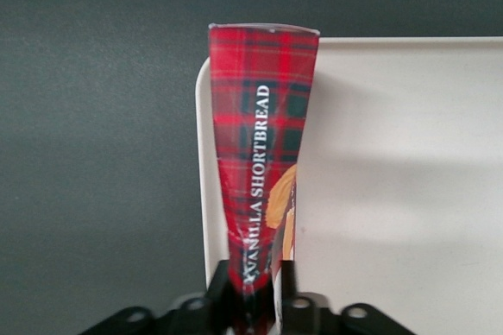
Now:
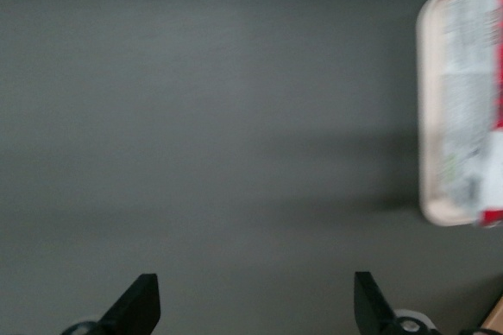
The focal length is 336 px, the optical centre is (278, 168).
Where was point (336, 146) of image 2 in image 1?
[70, 268]
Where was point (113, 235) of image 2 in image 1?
out of view
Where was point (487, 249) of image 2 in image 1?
out of view
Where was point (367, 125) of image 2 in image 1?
[120, 240]
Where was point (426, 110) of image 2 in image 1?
[211, 226]
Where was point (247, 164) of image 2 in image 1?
out of view
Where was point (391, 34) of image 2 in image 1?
[155, 101]
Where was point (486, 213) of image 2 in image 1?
out of view
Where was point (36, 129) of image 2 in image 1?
out of view
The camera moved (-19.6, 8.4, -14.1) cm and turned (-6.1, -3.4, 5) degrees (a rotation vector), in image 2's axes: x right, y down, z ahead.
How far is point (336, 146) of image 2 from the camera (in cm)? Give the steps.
In image 1: (70, 268)
Lens distortion: small
With the camera's turn undone = (70, 268) rotated by (6.1, 3.4, -5) degrees = (109, 243)
Disparity in x = 109 - 336 = -227 px
Pixels from centre = 109 - 278 = -169 px
Depth = (focal length * move right - pixels from centre * move ahead) / disparity = (336 * (-19.6) - (-169) * (-14.1)) / (-227) = (-6585.6 - 2382.9) / (-227) = -8968.5 / (-227) = 39.5 cm
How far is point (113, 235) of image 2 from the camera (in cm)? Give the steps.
In image 1: out of view, so can't triangulate
Depth ~ 42.4 cm
